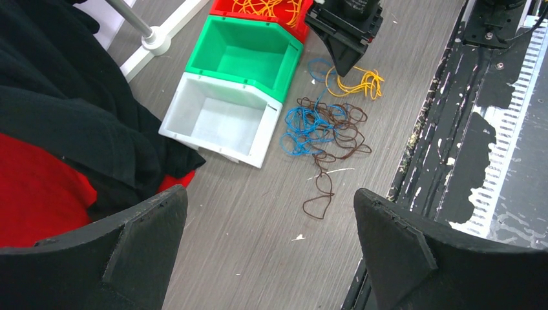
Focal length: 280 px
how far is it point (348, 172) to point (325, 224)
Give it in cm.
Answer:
9.3
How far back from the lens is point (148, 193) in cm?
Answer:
49.8
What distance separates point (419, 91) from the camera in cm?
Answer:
46.8
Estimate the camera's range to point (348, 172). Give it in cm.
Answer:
46.3
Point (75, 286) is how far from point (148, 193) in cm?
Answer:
46.9
